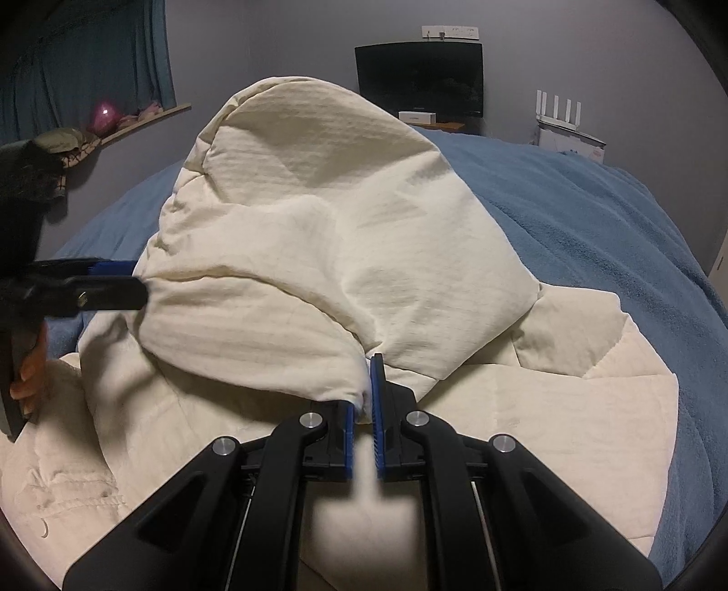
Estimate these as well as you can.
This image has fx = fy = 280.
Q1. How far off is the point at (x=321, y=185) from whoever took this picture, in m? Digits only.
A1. 0.184

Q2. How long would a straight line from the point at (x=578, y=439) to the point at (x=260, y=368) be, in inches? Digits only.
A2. 7.0

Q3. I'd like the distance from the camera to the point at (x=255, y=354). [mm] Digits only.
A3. 113

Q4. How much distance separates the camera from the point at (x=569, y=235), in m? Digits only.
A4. 0.267

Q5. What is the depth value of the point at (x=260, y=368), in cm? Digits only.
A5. 11.2

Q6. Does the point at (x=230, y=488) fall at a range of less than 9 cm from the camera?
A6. yes

